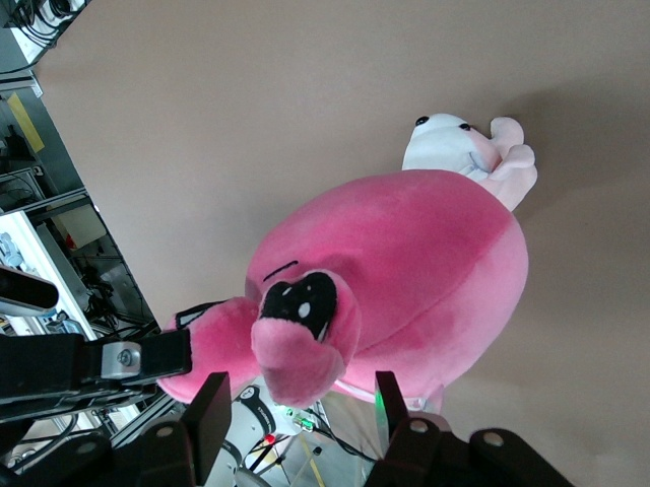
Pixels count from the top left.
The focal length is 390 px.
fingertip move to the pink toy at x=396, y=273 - Right 0.045 m; up 0.042 m; forward 0.035 m
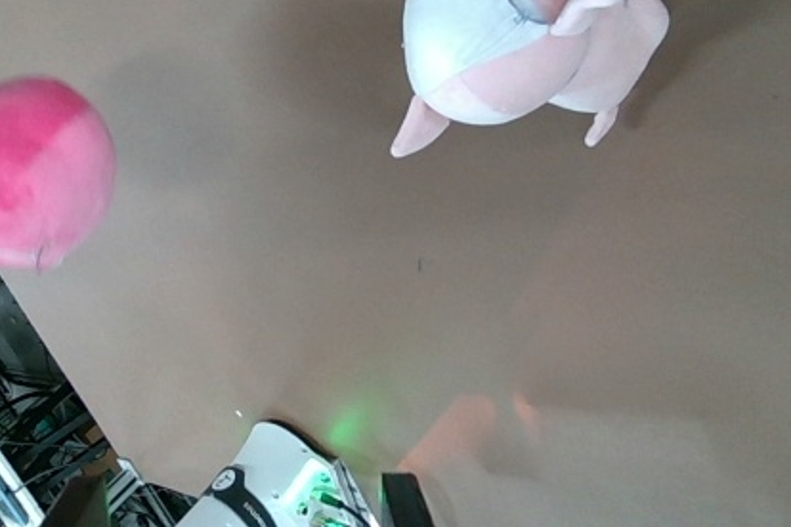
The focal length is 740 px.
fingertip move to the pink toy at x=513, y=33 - Right 0.130 m; up 0.140 m; forward 0.243 m
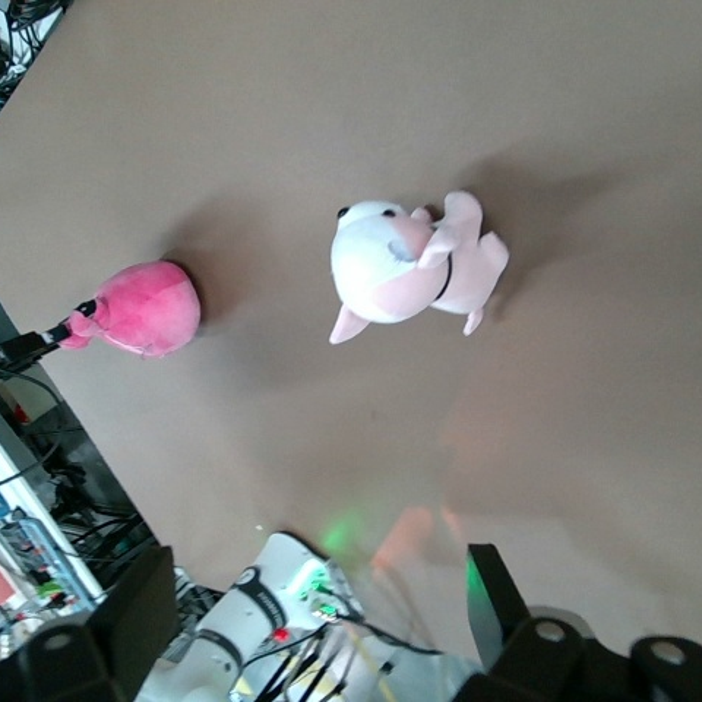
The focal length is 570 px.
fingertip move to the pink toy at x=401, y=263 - Right 0.051 m; up 0.098 m; forward 0.325 m
